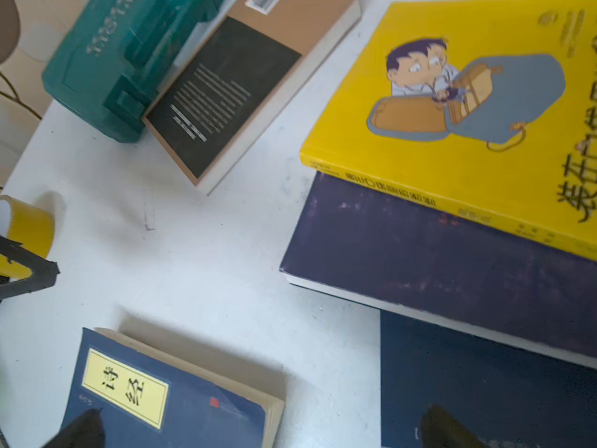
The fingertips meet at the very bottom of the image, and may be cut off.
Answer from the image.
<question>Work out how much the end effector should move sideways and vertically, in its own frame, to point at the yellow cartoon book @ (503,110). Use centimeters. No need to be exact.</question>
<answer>right by 14 centimeters; up by 7 centimeters</answer>
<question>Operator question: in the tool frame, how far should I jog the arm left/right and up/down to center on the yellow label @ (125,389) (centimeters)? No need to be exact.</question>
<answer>left by 10 centimeters; down by 12 centimeters</answer>
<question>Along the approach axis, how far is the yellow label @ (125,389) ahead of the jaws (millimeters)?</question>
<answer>113 millimeters</answer>
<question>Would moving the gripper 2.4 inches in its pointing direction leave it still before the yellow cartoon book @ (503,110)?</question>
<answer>yes</answer>
